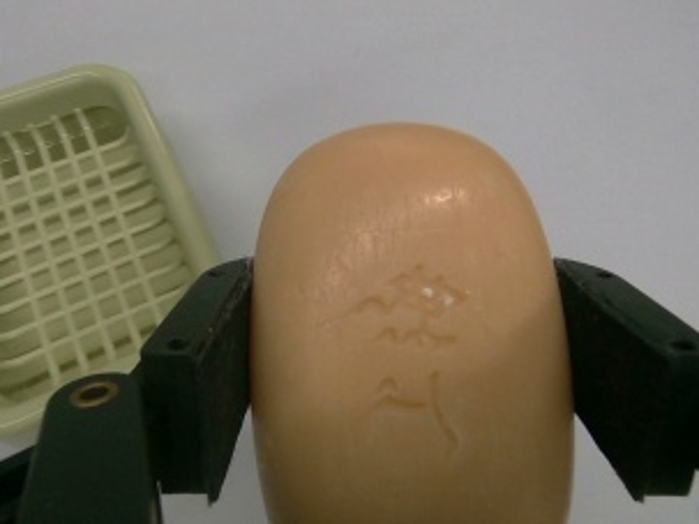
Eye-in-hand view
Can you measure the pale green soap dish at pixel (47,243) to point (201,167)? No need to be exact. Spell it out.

six centimetres

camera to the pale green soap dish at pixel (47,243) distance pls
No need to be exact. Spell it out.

seventeen centimetres

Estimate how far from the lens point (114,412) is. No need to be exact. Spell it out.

six centimetres

